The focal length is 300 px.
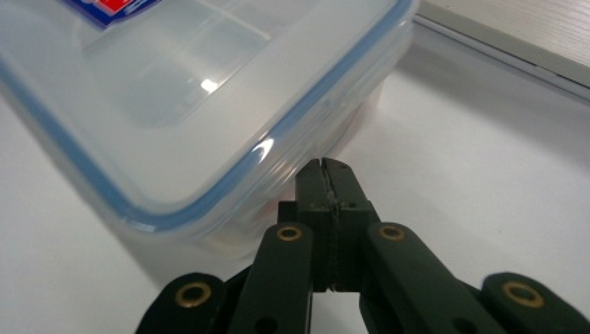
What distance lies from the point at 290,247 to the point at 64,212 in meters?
0.15

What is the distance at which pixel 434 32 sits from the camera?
183 mm

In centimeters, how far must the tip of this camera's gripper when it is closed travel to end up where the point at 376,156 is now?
5.2

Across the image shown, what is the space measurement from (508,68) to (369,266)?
159 mm

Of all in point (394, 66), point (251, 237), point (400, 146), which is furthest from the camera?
point (394, 66)

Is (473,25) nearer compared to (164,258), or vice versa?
(164,258)

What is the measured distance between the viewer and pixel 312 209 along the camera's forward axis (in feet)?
0.26

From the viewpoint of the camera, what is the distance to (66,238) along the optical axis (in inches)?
5.94

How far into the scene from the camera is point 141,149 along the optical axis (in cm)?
16.7

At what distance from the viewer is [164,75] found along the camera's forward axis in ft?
0.61

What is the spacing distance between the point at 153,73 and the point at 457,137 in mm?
179

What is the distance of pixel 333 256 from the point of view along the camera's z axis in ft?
0.26

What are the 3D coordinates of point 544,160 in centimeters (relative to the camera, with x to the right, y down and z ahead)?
(11.8, -0.3, 14.1)

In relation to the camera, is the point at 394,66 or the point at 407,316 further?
the point at 394,66

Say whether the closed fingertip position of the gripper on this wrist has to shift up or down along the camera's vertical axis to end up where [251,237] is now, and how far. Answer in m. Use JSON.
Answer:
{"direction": "down", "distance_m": 0.024}

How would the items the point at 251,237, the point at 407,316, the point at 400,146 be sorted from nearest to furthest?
1. the point at 407,316
2. the point at 251,237
3. the point at 400,146

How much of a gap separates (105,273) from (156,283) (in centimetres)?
2.7

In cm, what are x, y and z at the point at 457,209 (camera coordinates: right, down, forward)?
(7.4, 1.9, 13.6)

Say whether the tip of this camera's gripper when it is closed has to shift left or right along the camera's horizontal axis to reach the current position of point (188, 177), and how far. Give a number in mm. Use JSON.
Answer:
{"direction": "left", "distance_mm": 63}

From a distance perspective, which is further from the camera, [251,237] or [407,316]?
[251,237]

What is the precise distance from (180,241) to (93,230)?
0.05 meters

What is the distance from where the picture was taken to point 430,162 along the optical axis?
148 mm

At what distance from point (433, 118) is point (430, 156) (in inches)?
0.89

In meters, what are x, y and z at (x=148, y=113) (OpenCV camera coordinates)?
(-0.085, -0.031, 0.176)

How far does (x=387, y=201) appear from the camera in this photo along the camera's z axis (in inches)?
5.57

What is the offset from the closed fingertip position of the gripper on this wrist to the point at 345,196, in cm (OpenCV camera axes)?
(0.6, 0.2, -2.7)

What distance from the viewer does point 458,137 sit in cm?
15.2
